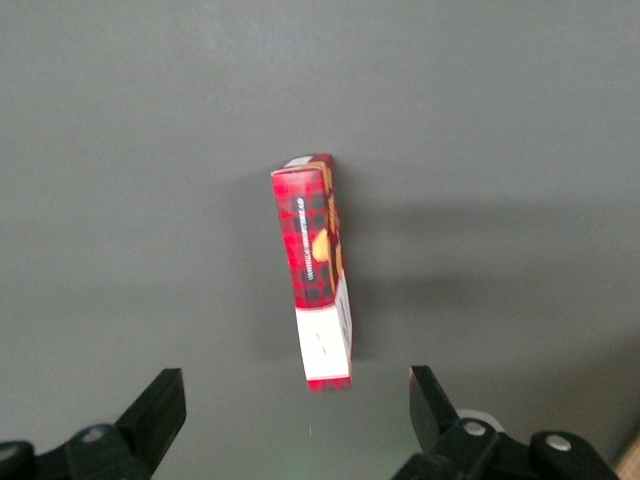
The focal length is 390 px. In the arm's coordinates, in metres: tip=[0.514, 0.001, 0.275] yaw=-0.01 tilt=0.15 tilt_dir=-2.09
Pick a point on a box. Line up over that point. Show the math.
Box: pixel (318, 269)
Spot straight below the gripper: (321, 252)
Error right in the image: about -0.003 m
Error up in the image: about -0.015 m
Image right, in the arm's axes = (cos(yaw), sin(yaw)) = (cos(-0.01), sin(-0.01)) = (1.000, -0.010)
Image up, in the arm's axes = (-sin(yaw), cos(yaw)) = (0.010, 1.000)
Move = error right * image right + error up * image up = -0.003 * (1.000, -0.010) + (-0.015) * (0.010, 1.000) = (-0.003, -0.015) m
Goal = tip + move = (0.514, 0.001) + (-0.003, -0.015) = (0.511, -0.014) m
Length of the move = sqrt((-0.003)^2 + (-0.015)^2) = 0.015 m
Lined up already (within 0.02 m)? 0.015 < 0.02, so yes
